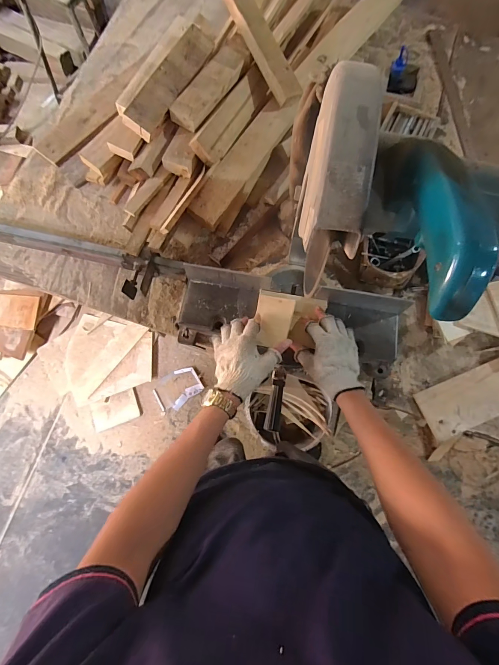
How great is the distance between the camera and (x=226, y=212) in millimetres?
673

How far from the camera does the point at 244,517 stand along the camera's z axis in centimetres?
37.5

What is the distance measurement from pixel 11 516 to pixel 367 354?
1471 mm

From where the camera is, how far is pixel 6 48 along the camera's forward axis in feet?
5.07

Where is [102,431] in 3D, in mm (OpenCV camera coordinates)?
(-607, 409, 1327)

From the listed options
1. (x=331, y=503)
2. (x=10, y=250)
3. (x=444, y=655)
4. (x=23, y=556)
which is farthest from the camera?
(x=23, y=556)

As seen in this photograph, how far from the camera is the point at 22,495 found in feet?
4.16

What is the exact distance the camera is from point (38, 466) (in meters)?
1.30

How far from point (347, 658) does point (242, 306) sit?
0.52 metres

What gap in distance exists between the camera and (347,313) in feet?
2.14

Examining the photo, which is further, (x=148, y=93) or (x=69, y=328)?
(x=69, y=328)

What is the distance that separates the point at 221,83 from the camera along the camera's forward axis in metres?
0.67

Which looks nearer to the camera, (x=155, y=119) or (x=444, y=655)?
(x=444, y=655)

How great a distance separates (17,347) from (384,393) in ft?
4.53

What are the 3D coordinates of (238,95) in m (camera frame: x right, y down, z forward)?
(-0.024, -0.505, 0.685)

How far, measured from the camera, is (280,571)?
308 mm

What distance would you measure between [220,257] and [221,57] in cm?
41.1

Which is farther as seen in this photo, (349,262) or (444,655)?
(349,262)

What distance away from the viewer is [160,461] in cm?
43.1

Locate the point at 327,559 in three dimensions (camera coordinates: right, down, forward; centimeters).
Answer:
(7.6, 22.1, 31.3)

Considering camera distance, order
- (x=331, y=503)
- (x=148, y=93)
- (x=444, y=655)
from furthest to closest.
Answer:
1. (x=148, y=93)
2. (x=331, y=503)
3. (x=444, y=655)

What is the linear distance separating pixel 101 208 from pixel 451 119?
0.90 m

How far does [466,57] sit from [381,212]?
35.33 inches
